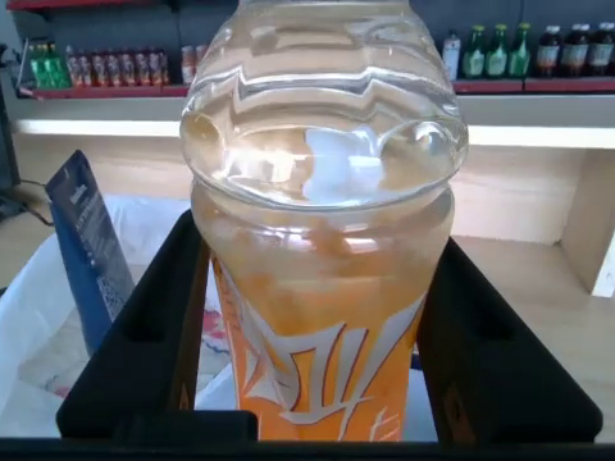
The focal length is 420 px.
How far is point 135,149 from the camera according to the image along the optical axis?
59.5cm

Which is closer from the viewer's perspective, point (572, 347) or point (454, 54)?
point (572, 347)

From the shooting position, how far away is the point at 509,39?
1.635 metres

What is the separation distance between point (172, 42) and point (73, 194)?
181.7cm

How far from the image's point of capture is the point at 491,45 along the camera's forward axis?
65.02 inches

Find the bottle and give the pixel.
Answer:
(320, 268)

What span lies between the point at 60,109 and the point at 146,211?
0.241 metres

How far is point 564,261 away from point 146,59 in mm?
1773

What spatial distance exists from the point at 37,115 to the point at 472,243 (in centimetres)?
57.2

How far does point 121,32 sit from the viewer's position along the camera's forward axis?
1.807 metres

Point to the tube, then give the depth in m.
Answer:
(89,256), 0.269 m

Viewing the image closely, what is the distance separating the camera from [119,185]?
0.635 meters

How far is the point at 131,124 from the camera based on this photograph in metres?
0.461

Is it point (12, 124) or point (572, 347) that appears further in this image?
point (12, 124)

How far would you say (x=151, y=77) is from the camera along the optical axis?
178.6 centimetres

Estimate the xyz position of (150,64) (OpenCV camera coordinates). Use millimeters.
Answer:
(-683, -719, 1762)

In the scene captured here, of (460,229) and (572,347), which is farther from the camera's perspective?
(460,229)

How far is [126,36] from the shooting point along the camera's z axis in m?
1.816

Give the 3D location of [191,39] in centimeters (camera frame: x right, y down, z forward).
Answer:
(-52.2, -85.5, 183.1)
